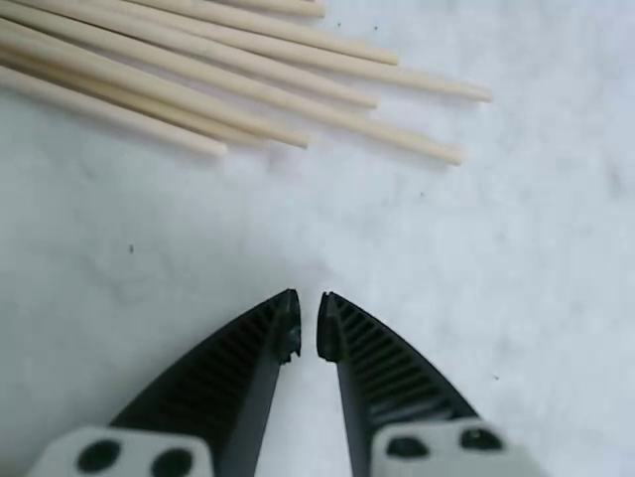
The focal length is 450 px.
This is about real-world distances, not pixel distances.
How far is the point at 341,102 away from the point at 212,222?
5.9 cm

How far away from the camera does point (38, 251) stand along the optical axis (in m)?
0.136

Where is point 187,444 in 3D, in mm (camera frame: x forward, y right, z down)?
(76, -24, 35)

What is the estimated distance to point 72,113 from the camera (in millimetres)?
142

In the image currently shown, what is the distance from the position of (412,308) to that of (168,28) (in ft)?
0.401

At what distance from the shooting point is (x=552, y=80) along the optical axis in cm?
16.2

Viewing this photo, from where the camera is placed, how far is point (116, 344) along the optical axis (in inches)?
5.29

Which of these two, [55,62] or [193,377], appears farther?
[55,62]

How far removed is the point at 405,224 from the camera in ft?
0.501

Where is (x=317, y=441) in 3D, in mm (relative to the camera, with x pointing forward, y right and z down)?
(141, -4, 64)

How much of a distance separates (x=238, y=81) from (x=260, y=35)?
0.060 feet

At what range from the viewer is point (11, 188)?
0.450 feet

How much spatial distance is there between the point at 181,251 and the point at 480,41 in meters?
0.126

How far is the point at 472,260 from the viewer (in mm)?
154

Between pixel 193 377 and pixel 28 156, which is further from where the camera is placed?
pixel 28 156

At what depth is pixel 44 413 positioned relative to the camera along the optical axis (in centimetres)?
12.5

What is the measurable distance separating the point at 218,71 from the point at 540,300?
13.4 cm

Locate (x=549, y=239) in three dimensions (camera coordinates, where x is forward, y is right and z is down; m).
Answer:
(0.159, 0.078, 0.000)

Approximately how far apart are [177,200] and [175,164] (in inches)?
0.46

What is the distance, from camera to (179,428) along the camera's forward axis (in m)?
0.083

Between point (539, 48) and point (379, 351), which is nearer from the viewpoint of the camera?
point (379, 351)
